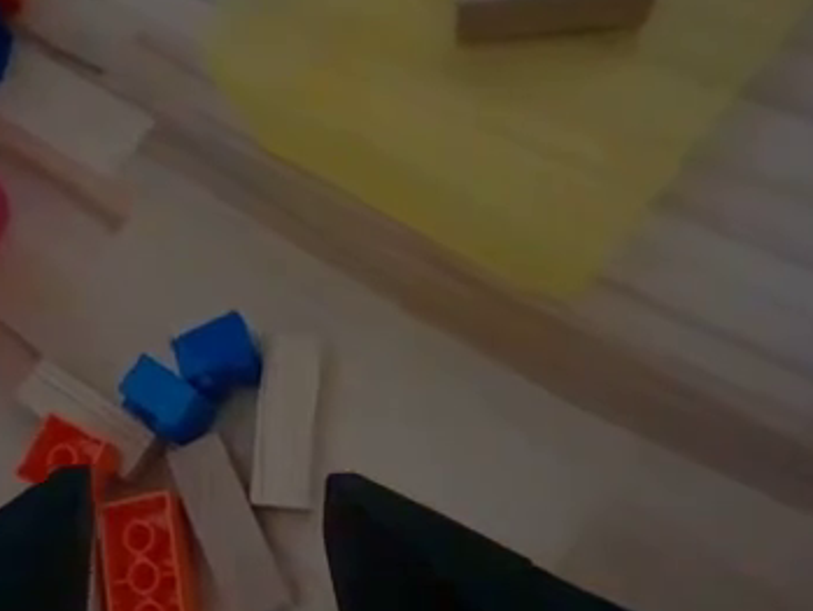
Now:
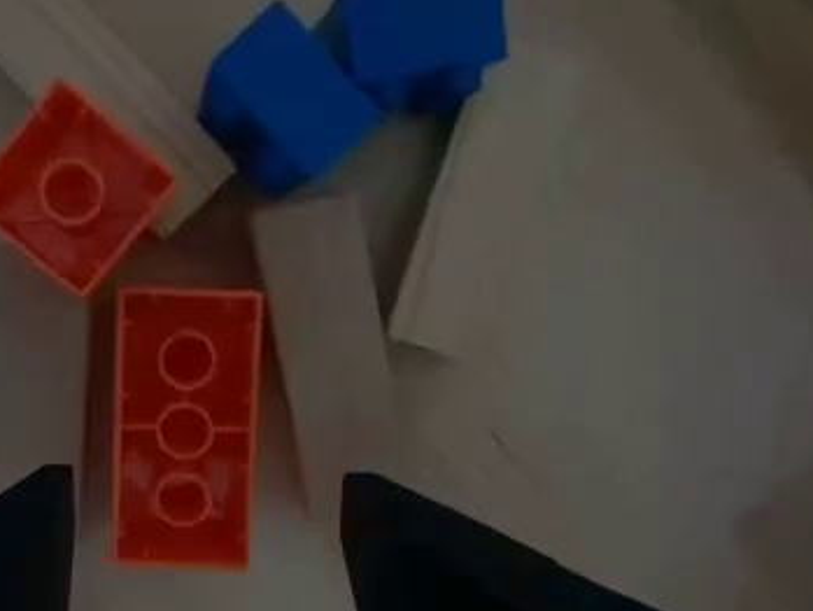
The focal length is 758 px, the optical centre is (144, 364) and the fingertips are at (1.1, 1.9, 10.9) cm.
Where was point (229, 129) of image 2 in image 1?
[142, 416]
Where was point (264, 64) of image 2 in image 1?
[142, 383]
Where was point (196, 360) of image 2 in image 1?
[143, 536]
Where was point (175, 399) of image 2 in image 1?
[136, 559]
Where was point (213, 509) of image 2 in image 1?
out of view
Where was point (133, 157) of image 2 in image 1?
[85, 436]
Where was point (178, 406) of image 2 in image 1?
[138, 562]
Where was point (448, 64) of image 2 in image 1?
[226, 360]
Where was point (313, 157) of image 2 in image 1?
[174, 418]
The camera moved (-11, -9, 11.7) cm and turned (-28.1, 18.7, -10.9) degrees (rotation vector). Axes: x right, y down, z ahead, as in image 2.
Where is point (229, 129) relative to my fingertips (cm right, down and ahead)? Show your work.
In image 1: (142, 416)
Lens distortion: small
Without the rotation = (142, 416) rotated by (28.1, -18.7, 10.9) degrees = (-103, -15)
Disparity in x = -103 - 229 = -332 px
Pixels from centre = -103 - 144 = -247 px
Depth = (focal length × move right - pixels from centre × move ahead) / disparity = (758 × (-11) - (-247) × 11.7) / (-332) = (-8338 - (-2889.9)) / (-332) = -5448.1 / (-332) = 16.4 cm
Right of the camera = (x - centre x) × depth / focal length = (229 - 144) × 16.4 / 758 = 1.8 cm
Down from the camera = (y - centre y) × depth / focal length = (129 - 364) × 16.4 / 758 = -5.1 cm
From the fingertips = (right, down, depth) - fingertips = (1.8, -5.1, 16.4) - (1.1, 1.9, 10.9) = (0.7, -7.0, 5.5) cm
If I closed now, would that point be between the fingertips? no
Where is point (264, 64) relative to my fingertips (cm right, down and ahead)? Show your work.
In image 1: (142, 383)
Lens distortion: small
Without the rotation = (142, 383) rotated by (28.1, -18.7, 10.9) degrees = (-99, -58)
Disparity in x = -99 - 264 = -363 px
Pixels from centre = -99 - 144 = -243 px
Depth = (focal length × move right - pixels from centre × move ahead) / disparity = (758 × (-11) - (-243) × 11.7) / (-363) = (-8338 - (-2843.1)) / (-363) = -5494.9 / (-363) = 15.1 cm
Right of the camera = (x - centre x) × depth / focal length = (264 - 144) × 15.1 / 758 = 2.4 cm
Down from the camera = (y - centre y) × depth / focal length = (64 - 364) × 15.1 / 758 = -6.0 cm
From the fingertips = (right, down, depth) - fingertips = (2.4, -6.0, 15.1) - (1.1, 1.9, 10.9) = (1.3, -7.9, 4.2) cm
If I closed now, would that point be between the fingertips? no
